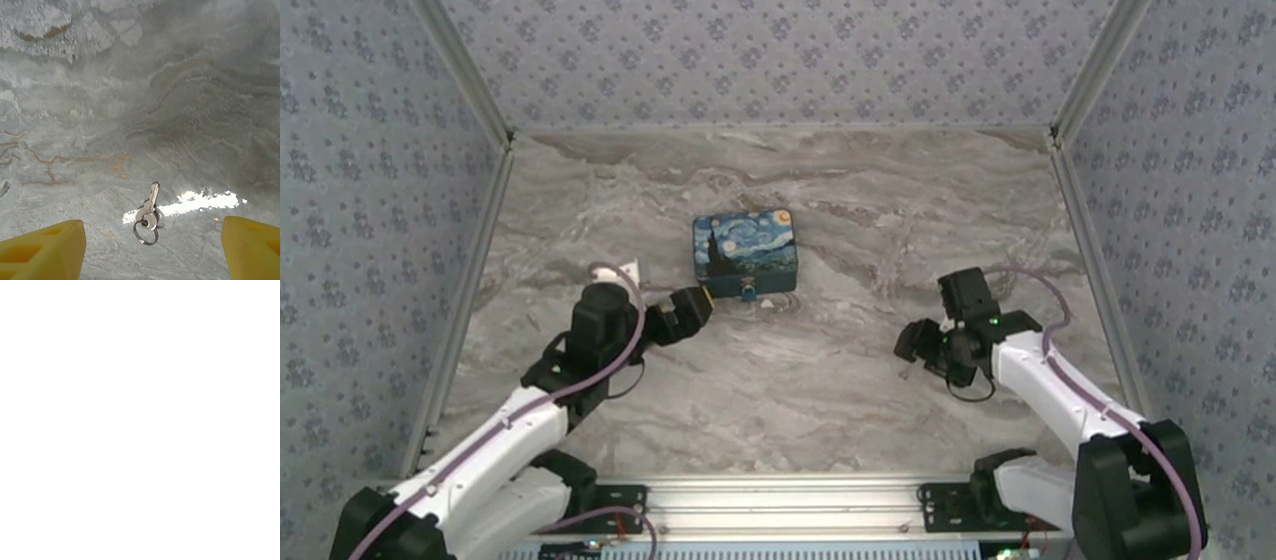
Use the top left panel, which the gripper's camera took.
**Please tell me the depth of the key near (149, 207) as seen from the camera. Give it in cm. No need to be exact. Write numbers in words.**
Thirteen centimetres.

